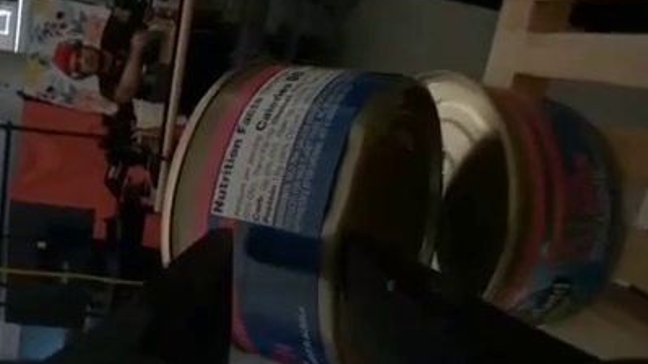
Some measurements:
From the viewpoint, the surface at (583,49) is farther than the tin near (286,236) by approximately 7 cm.
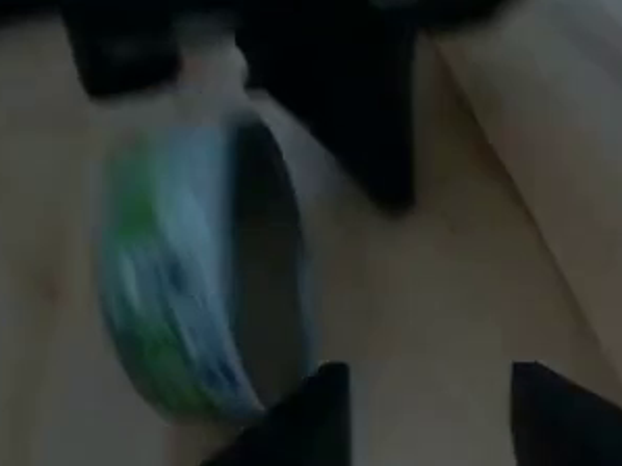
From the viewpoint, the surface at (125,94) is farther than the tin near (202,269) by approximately 11 cm.
